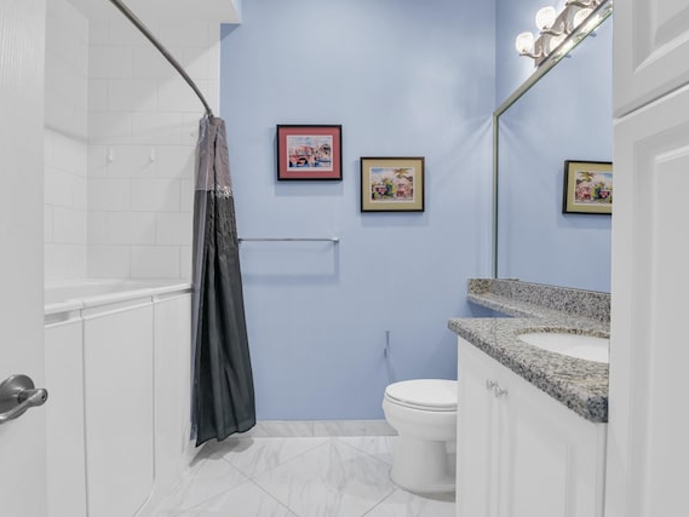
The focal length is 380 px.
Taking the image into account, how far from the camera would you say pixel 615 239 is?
1.83 ft

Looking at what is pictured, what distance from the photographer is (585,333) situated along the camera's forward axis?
1103 millimetres

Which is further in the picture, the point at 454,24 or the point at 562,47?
the point at 454,24

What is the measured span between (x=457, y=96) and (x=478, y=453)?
186 cm

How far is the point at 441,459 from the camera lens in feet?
5.45

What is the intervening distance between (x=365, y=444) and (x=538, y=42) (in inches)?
84.2

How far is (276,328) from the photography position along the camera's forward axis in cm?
216

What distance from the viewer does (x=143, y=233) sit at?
2117mm

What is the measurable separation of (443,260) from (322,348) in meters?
0.85

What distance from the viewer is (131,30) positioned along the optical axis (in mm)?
2079

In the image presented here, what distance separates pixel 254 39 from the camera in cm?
213

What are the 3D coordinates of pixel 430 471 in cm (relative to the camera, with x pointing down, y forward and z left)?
(92, 164, -37)

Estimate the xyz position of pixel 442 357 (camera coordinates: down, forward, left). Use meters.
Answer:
(0.57, 2.17, -0.56)

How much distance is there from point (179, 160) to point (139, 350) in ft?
3.82

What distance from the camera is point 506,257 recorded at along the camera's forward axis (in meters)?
2.02

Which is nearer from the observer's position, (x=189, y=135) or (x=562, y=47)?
(x=562, y=47)

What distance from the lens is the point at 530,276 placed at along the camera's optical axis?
1786mm

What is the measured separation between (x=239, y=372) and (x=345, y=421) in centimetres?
69

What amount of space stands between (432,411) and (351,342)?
72cm

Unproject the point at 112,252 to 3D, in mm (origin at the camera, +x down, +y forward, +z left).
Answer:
(-33, 2120, 1271)
